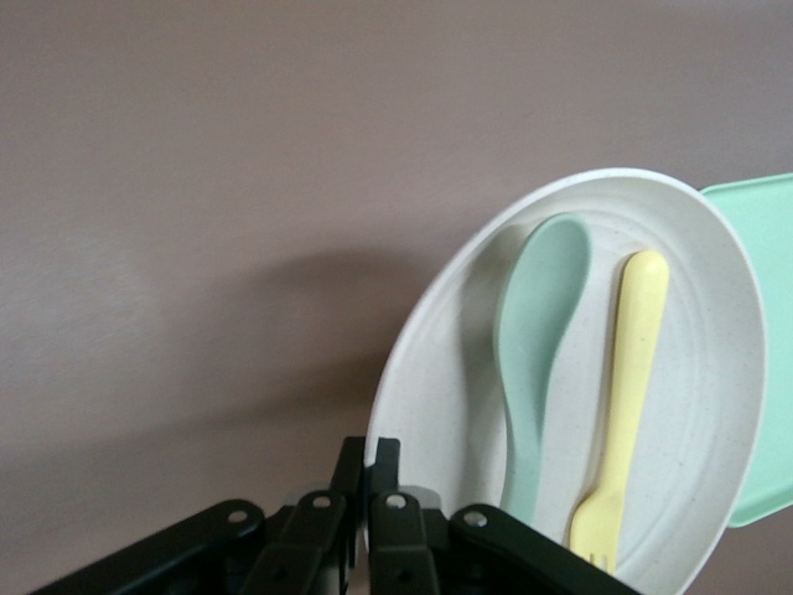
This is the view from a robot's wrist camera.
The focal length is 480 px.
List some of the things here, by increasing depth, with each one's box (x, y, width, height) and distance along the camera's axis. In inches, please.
1. green spoon: [494, 213, 97, 311]; 6.4 in
2. yellow fork: [570, 250, 99, 324]; 8.1 in

